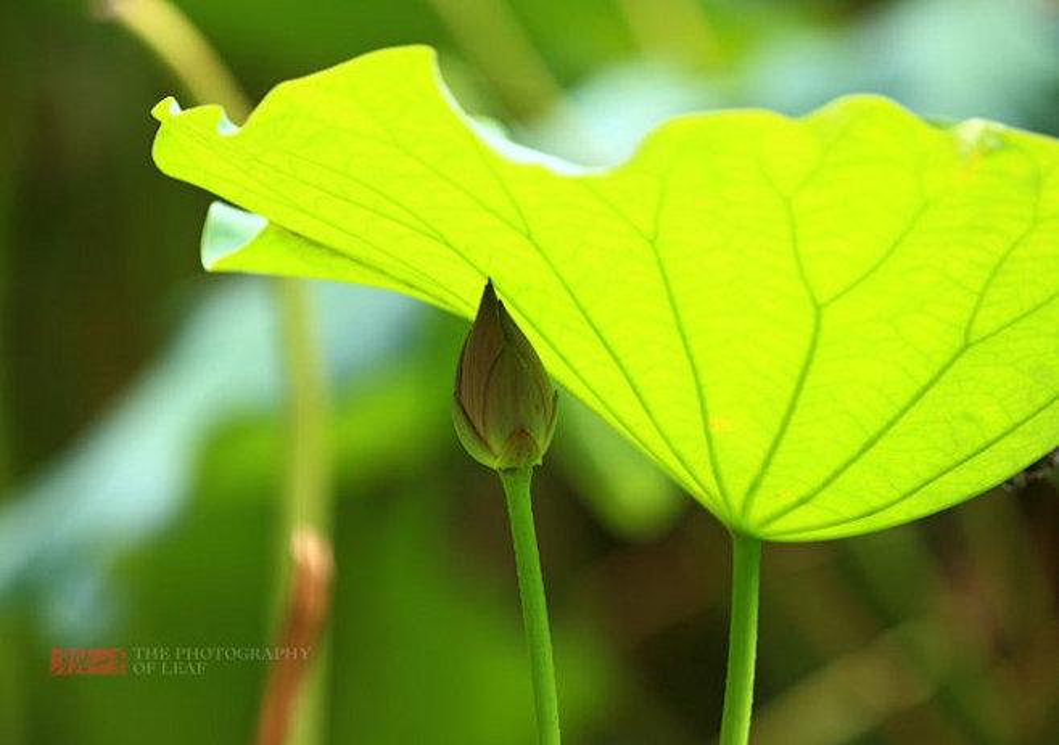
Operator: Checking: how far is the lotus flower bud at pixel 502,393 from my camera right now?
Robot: 78.3 cm
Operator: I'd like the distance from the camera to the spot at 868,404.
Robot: 78.5 cm
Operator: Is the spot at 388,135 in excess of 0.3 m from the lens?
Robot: yes
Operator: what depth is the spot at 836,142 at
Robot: 72.5 cm
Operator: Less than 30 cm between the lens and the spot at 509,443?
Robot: no
